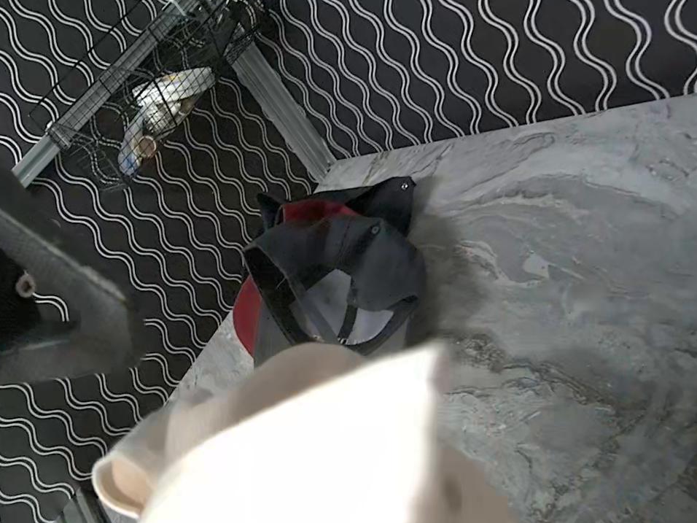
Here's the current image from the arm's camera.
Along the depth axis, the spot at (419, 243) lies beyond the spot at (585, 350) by 21.2 cm.
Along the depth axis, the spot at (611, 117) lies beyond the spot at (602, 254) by 11.9 cm.
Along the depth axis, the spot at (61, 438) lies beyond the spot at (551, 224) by 11.9 cm.
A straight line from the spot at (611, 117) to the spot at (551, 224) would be 15.4 cm long.
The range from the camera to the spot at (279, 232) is 56.2 cm.
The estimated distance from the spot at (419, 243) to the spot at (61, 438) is 61.6 cm.
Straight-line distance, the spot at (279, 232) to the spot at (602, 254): 31.1 cm.
